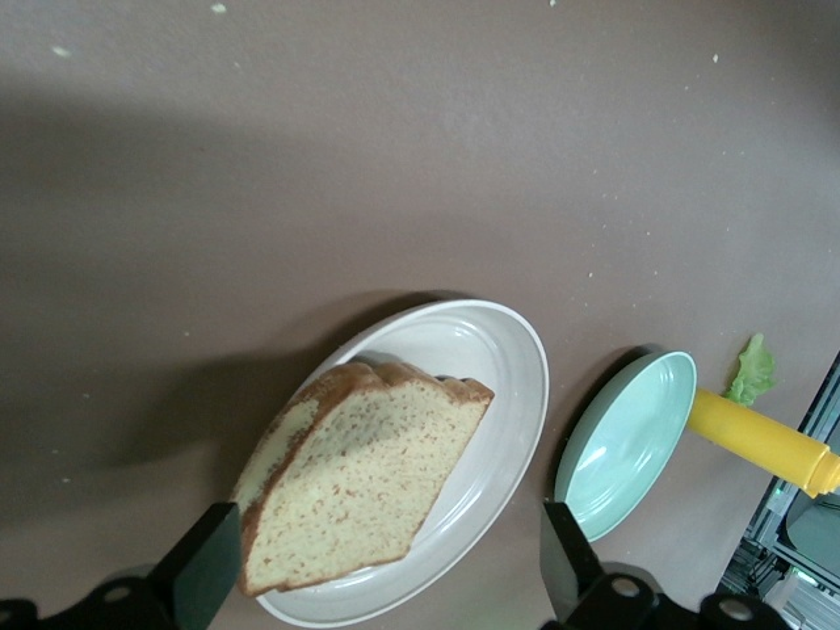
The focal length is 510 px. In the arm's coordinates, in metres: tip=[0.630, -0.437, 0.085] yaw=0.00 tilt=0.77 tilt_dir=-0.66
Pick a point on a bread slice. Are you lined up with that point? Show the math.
Bread slice: pixel (362, 481)
Where the gripper would land, going straight down: (316, 427)
Gap right in the picture ≈ 0.019 m
Gap up in the picture ≈ -0.046 m
Picture right, in the arm's axes = (cos(yaw), sin(yaw)) = (cos(0.00), sin(0.00)) = (1.000, 0.000)
Picture up, in the arm's axes = (-sin(yaw), cos(yaw)) = (0.000, 1.000)
Move = gap right × picture right + gap up × picture up = 0.019 × (1.000, 0.000) + (-0.046) × (0.000, 1.000) = (0.019, -0.046) m
Target = tip + move = (0.630, -0.437) + (0.019, -0.046) = (0.649, -0.483) m
Distance to move = √(0.019² + (-0.046)²) = 0.050 m
Lined up (within 0.02 m)? 0.050 ≥ 0.02, so no
